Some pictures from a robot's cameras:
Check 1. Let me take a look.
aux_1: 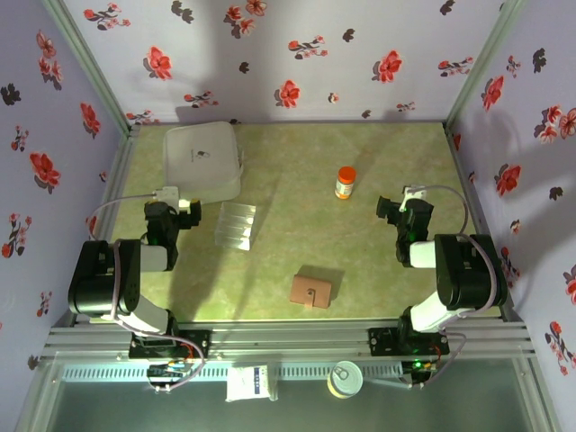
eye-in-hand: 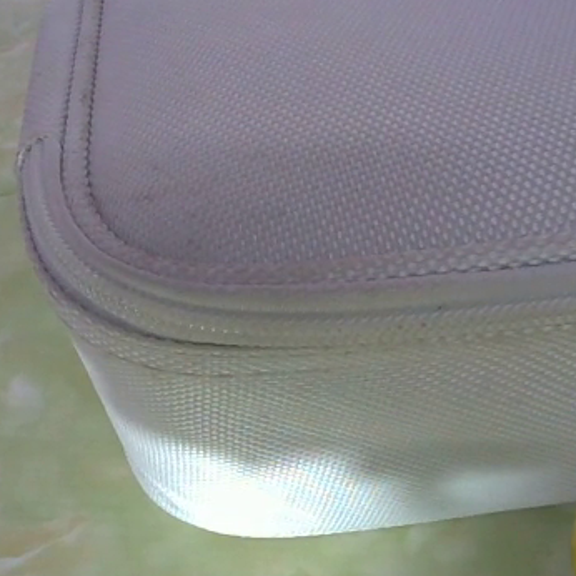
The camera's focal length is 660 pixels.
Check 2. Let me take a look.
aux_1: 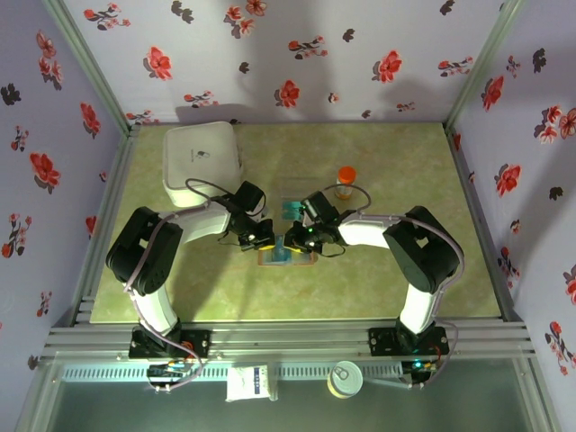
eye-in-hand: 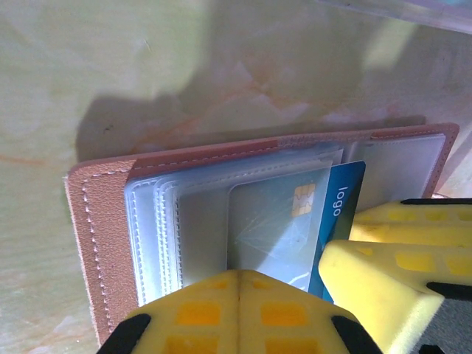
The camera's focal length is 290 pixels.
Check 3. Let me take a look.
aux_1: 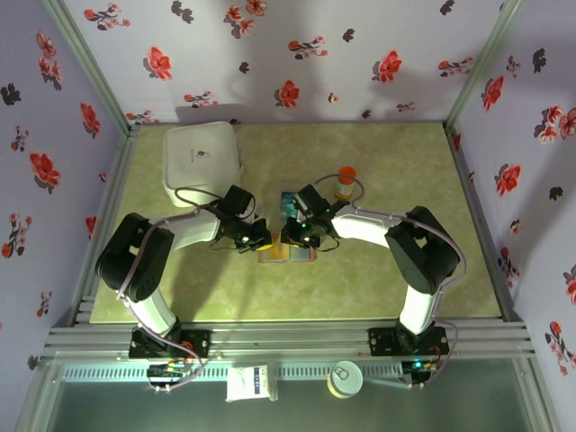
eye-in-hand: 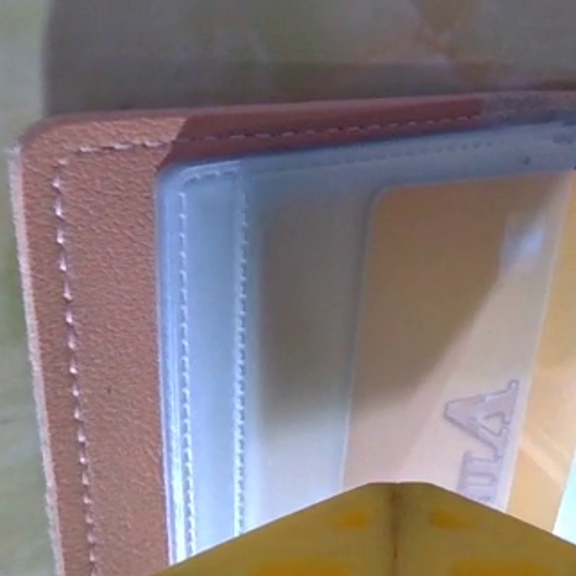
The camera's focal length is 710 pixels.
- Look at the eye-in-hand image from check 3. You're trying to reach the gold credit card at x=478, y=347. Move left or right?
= right
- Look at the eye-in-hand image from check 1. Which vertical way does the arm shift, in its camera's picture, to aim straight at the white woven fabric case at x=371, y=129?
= up
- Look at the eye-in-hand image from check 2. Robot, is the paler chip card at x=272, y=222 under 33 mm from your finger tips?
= yes
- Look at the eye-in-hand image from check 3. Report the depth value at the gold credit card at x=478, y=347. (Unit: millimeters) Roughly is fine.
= 107
